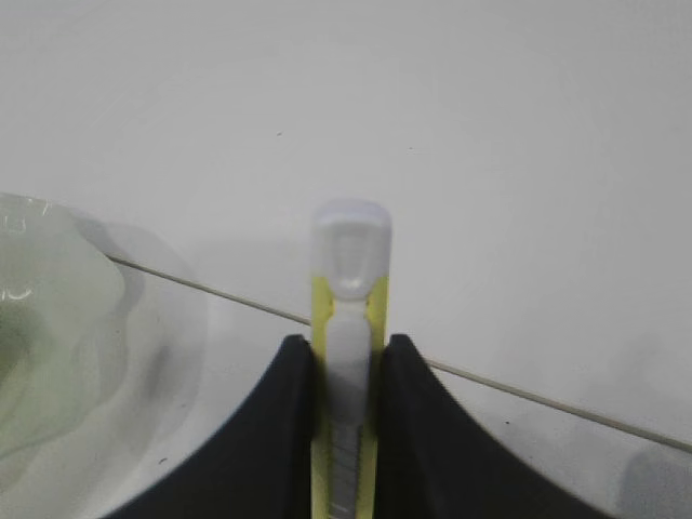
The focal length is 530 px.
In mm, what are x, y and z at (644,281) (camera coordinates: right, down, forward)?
(216, 31, 389)

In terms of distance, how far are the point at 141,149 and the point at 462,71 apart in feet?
1.055

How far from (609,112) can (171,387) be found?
1.489 feet

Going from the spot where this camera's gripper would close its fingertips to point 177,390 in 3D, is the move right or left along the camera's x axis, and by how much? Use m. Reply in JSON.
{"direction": "left", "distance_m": 0.103}

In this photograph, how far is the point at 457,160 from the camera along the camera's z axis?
0.464 meters

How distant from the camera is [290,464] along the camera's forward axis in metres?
0.074

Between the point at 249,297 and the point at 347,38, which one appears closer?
the point at 249,297

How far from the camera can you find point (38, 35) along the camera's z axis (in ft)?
1.823

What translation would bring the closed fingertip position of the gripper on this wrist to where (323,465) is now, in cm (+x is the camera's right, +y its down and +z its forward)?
(-0.4, 2.6, 0.1)

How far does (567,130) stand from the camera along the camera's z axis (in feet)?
1.617

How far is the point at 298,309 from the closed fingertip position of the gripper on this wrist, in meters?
0.247

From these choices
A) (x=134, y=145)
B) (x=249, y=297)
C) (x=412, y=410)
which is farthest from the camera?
(x=134, y=145)

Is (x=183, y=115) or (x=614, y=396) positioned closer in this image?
(x=614, y=396)

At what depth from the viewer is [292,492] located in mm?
77

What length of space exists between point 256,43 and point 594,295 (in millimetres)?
409

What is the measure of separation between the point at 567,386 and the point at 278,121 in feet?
1.058

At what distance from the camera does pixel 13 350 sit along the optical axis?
33.2 cm

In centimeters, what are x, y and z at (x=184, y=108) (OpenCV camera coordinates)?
(-15.2, -12.1, 49.3)

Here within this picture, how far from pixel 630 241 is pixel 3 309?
0.449 m

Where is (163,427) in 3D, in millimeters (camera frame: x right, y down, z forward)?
(-107, 110, 311)

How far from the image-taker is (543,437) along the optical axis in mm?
317

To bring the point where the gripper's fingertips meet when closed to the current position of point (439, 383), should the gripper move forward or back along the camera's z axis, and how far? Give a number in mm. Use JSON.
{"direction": "back", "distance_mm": 28}

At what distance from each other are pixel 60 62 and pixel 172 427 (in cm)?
40.2

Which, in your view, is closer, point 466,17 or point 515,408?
point 515,408

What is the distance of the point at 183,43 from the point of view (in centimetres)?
55.7

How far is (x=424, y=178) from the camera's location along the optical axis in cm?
44.9

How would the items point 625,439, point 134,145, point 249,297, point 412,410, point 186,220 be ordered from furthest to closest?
point 134,145, point 186,220, point 249,297, point 625,439, point 412,410
